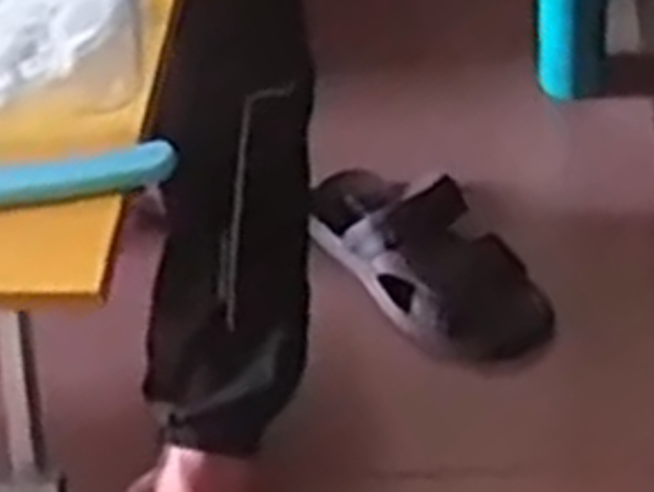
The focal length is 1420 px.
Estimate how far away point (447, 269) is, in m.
1.194
